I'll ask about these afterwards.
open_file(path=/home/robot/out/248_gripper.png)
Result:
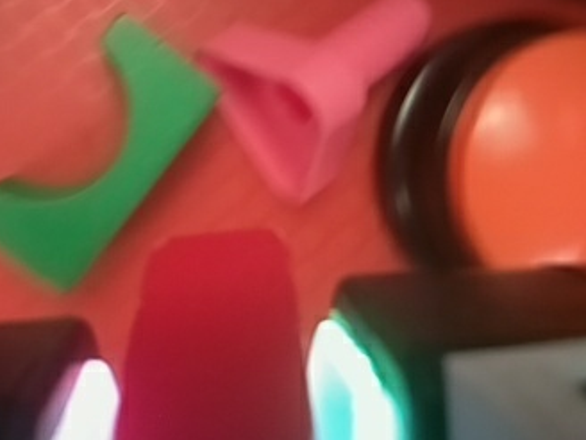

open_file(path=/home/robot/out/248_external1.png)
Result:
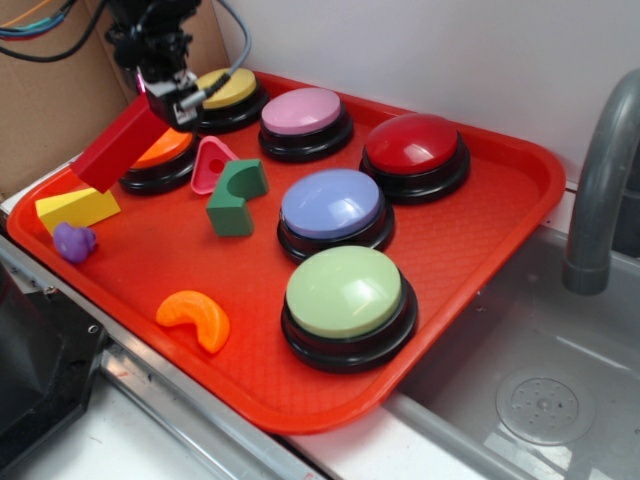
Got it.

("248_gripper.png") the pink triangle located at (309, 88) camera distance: 12cm
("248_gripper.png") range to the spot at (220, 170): 17cm
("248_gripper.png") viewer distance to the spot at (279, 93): 15cm
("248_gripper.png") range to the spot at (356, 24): 15cm
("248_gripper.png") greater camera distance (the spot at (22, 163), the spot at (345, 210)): The spot at (345, 210)
